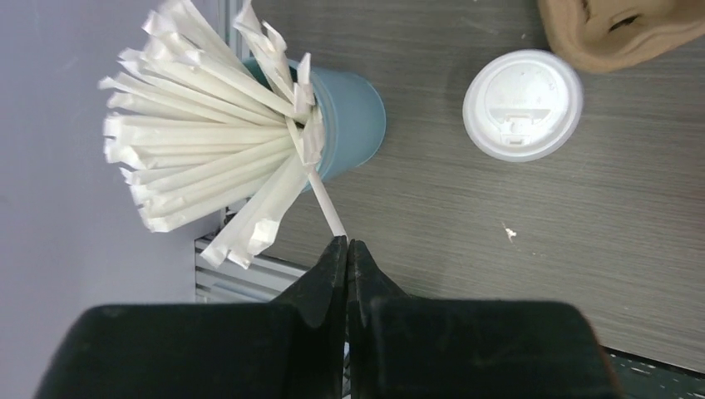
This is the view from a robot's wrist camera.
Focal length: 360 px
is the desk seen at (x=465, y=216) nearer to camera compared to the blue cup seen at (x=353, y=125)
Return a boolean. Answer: false
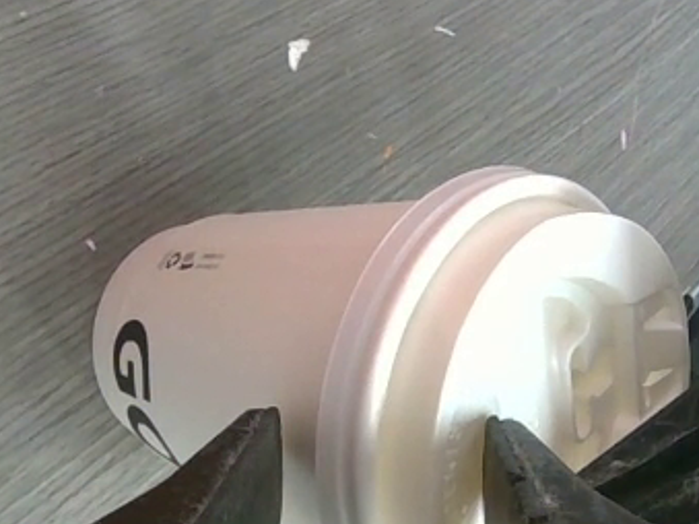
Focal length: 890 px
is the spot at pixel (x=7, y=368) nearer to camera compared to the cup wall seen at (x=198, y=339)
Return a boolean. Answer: false
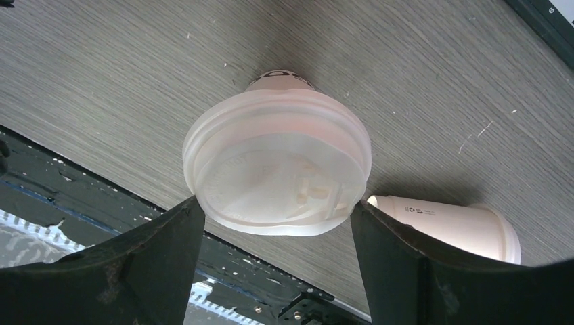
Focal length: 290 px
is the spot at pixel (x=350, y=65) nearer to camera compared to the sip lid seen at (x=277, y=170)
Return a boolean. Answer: false
